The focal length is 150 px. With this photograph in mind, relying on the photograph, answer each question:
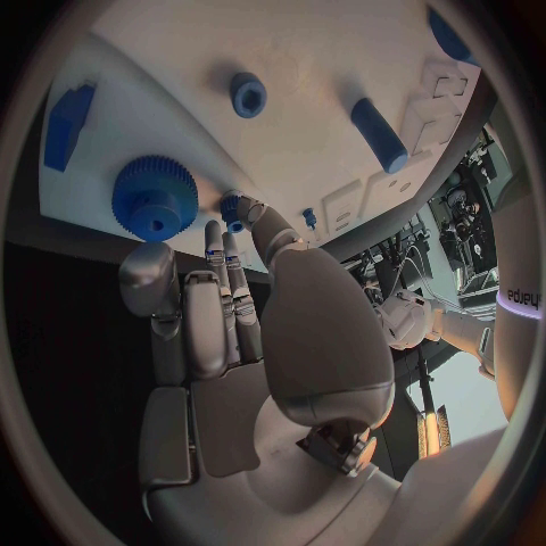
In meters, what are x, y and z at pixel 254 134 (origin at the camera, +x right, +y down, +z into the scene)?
(-0.008, -0.063, 0.074)

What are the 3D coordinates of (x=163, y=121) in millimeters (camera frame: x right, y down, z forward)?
(-54, -62, 52)

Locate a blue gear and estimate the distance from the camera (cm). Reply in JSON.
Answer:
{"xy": [154, 197], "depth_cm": 7.1}

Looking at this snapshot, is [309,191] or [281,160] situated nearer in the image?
[281,160]

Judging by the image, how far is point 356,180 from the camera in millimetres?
152

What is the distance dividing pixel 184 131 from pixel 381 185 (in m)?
0.223

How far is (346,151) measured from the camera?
106 mm

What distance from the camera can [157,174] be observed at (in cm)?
6.6

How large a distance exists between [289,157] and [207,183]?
0.062 m

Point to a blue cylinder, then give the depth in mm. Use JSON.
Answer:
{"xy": [379, 135], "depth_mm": 58}

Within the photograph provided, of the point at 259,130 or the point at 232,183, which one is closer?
the point at 259,130

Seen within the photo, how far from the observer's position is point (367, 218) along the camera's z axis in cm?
26.7

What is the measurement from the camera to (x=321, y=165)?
116 millimetres

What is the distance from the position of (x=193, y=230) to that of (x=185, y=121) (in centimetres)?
9.3

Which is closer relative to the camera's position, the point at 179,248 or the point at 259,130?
the point at 259,130

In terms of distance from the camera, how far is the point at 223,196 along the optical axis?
0.118 m

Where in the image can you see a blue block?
(68,126)

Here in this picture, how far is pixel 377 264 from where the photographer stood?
1.238m

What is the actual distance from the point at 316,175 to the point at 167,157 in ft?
0.398

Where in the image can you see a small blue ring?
[249,94]

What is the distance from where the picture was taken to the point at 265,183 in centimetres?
11.3
